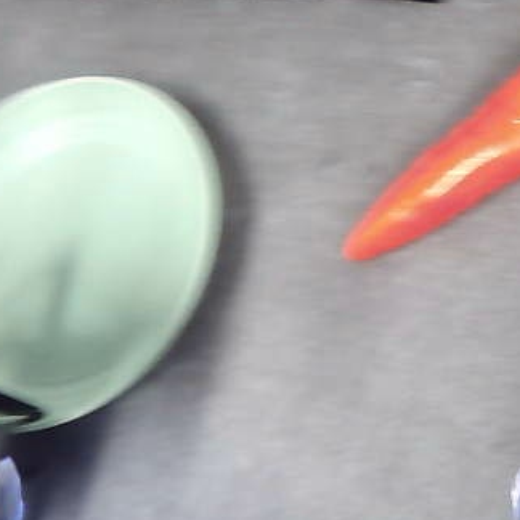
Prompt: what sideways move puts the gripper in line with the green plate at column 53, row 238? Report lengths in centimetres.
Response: left 12.3 cm

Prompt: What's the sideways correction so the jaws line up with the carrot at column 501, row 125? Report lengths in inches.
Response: right 3.8 in

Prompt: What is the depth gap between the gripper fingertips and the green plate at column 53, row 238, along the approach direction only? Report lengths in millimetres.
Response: ~290 mm

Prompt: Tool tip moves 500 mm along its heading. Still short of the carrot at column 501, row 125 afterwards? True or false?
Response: false

